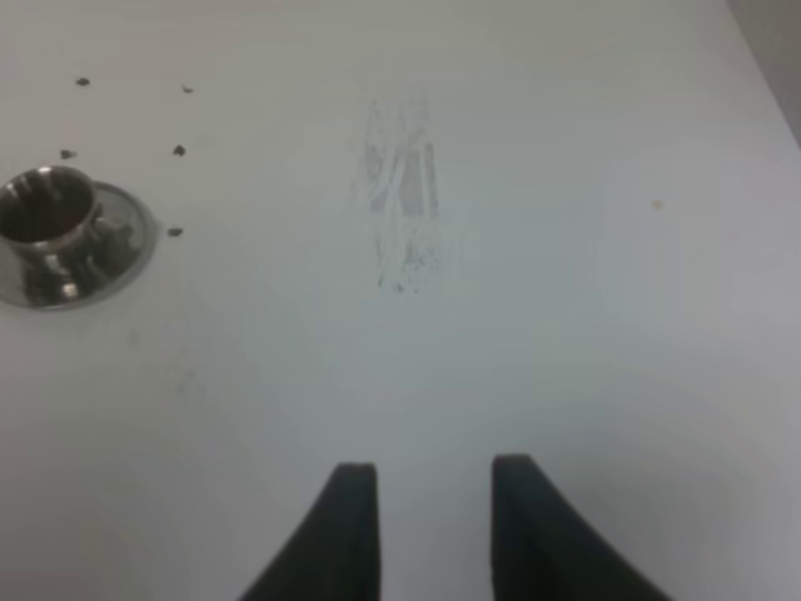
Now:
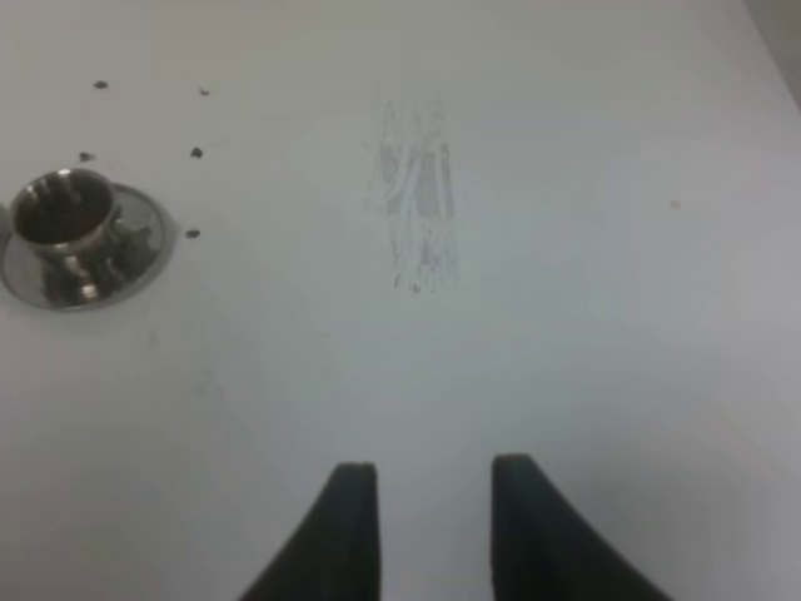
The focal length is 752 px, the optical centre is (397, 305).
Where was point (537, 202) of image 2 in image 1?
[521, 201]
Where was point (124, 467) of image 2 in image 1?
[104, 468]
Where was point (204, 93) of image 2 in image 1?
[187, 90]
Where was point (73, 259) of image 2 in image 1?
[53, 258]
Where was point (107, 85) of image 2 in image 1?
[88, 83]
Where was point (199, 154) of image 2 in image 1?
[181, 152]
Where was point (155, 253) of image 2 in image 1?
[137, 251]
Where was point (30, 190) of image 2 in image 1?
[10, 188]
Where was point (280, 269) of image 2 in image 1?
[264, 268]
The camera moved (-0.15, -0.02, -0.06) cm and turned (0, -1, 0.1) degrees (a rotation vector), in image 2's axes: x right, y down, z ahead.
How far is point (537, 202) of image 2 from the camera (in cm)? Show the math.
Match in image 1: (521, 201)
Lens distortion: small
Corrected for the turn = (521, 201) rotated by (0, 1, -0.1) degrees = (534, 200)
Shift in x = 534 - 537 = -3 px, too small to triangulate
Estimated depth ≈ 46.8 cm
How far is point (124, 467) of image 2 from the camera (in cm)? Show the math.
Match in image 1: (104, 468)
Lens distortion: small
Corrected for the turn = (104, 468) rotated by (0, 1, -0.1) degrees = (119, 467)
Shift in x = 119 - 124 = -5 px, too small to triangulate
Estimated depth ≈ 37.1 cm
